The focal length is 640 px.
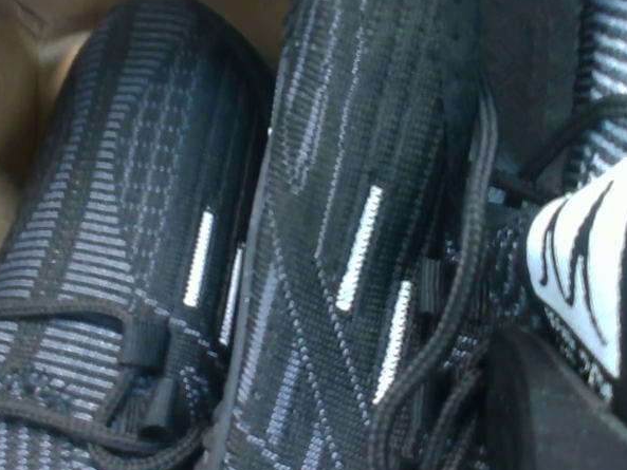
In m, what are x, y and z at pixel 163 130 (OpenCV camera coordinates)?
(-0.040, -0.028, 0.172)

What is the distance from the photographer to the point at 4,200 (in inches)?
9.00

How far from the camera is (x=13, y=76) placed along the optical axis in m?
0.237

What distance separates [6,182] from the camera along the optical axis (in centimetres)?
23.0

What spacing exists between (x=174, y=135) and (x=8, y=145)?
95mm

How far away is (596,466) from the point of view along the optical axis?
0.217 ft

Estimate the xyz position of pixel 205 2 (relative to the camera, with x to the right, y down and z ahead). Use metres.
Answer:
(-0.037, -0.079, 0.220)

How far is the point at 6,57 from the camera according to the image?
23.5 centimetres

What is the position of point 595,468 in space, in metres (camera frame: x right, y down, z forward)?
(0.029, 0.024, 0.066)

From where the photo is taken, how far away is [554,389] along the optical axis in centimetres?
8.6

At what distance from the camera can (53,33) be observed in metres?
0.243

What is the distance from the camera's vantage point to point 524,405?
8.0 centimetres

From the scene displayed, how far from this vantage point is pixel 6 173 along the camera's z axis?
0.231 metres
